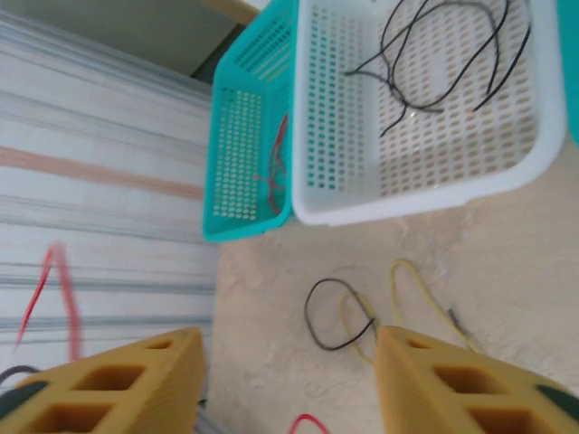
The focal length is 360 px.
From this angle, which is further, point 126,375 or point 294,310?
point 294,310

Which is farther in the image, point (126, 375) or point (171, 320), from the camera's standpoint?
point (171, 320)

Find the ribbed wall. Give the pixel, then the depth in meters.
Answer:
(109, 136), 0.754 meters

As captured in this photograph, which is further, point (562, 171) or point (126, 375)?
point (562, 171)

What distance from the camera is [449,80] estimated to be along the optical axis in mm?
383

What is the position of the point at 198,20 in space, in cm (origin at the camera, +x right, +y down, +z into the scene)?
(-69.2, -151.6, 275.6)

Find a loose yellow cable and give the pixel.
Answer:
[421,283]

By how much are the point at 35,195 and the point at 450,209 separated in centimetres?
71.1

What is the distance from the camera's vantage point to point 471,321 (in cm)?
33.5

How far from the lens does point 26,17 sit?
2.172 feet

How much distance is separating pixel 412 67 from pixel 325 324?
34.9cm

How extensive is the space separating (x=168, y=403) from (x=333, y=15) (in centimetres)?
51.2

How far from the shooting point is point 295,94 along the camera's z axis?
44.2cm

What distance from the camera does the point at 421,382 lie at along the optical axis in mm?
64

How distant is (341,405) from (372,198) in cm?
26.5

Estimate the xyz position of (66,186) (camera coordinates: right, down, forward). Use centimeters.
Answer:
(-43.6, -5.6, 69.8)

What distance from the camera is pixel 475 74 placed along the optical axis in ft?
1.180

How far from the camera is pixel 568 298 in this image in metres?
0.278

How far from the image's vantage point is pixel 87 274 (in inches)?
27.73
